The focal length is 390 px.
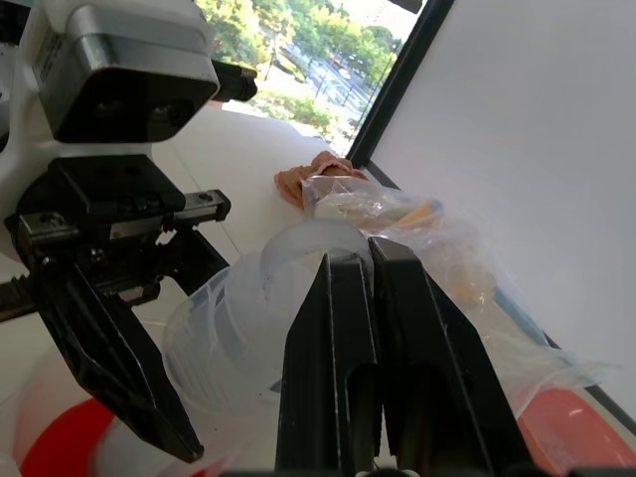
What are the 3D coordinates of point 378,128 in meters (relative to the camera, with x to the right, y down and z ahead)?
(0.140, -0.231, 0.824)

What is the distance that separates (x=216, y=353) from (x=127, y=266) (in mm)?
66

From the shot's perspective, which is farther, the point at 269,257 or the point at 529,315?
the point at 529,315

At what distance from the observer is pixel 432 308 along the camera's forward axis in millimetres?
67

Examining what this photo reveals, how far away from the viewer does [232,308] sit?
0.12 metres

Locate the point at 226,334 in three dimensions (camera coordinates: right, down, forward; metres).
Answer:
(-0.025, 0.028, 0.115)

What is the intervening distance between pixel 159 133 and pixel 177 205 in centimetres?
2.8

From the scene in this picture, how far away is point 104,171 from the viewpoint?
13.7 centimetres

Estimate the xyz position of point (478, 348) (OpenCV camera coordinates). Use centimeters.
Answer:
(2.8, 1.8, 6.5)

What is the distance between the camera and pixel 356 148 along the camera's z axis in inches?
32.95

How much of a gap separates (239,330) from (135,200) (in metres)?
0.06

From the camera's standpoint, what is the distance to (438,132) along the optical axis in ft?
2.42

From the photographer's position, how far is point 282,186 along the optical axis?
0.57 metres

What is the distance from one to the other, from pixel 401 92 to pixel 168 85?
2.516 feet

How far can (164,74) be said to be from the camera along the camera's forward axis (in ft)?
0.34

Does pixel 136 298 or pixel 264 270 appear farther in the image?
pixel 136 298

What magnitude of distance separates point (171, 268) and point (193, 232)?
0.79 inches

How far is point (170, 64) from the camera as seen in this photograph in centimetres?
10.7

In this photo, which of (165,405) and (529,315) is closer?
(165,405)

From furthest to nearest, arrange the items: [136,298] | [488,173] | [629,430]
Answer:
[488,173], [629,430], [136,298]

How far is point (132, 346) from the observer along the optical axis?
11.7cm

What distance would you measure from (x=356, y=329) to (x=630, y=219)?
24.03 inches

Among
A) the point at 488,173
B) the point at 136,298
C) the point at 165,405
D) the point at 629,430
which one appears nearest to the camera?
the point at 165,405
